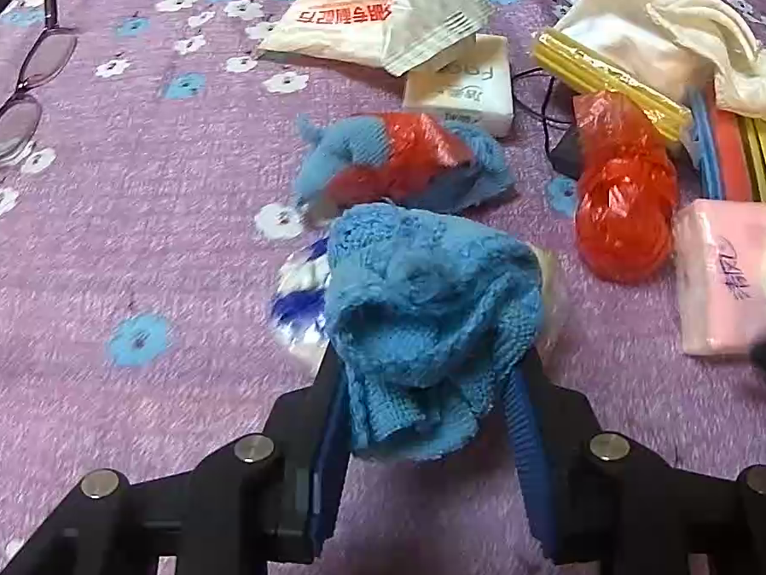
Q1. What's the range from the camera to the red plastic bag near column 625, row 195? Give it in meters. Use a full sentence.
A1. The distance from the camera to the red plastic bag near column 625, row 195 is 0.174 m.

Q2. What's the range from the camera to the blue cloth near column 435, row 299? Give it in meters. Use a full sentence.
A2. The distance from the camera to the blue cloth near column 435, row 299 is 0.094 m.

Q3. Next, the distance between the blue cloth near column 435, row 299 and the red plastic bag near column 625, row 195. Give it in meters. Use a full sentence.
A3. Measured point to point, the blue cloth near column 435, row 299 and the red plastic bag near column 625, row 195 are 0.106 m apart.

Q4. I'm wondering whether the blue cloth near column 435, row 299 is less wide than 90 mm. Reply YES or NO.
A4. YES

